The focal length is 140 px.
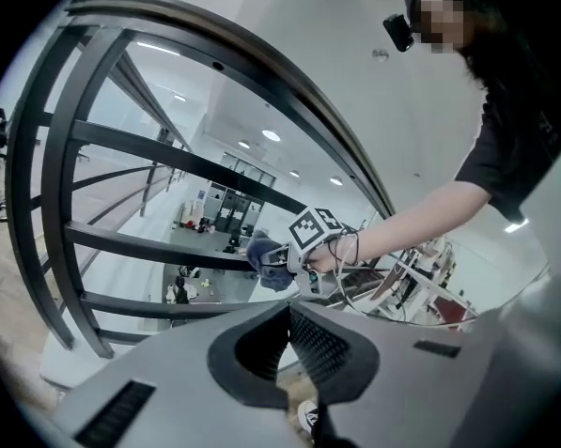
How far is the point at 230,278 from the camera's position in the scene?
5.125m

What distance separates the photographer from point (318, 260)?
0.262 meters

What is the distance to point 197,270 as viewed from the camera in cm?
369.2

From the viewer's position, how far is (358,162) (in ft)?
1.245

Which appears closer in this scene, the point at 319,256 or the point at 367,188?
the point at 319,256

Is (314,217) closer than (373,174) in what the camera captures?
Yes

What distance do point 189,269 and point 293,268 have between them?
14.700 ft

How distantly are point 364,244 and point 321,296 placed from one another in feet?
0.417

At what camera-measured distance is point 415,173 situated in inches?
112.13

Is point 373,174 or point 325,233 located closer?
point 325,233

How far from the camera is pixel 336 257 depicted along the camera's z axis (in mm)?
245

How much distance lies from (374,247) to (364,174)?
1.016 feet

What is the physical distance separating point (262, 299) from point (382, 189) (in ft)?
9.885

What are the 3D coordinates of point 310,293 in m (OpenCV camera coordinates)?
(0.058, 0.135, 0.253)

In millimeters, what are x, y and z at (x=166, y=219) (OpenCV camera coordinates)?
(-1265, -62, 1356)

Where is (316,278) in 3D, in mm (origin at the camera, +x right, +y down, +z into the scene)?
(70, 108, 262)

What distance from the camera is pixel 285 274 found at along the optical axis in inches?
12.28

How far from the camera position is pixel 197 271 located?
12.120 ft

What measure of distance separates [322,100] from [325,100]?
0.011 m

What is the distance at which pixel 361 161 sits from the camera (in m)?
0.380

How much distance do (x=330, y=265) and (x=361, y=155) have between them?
1.126 ft
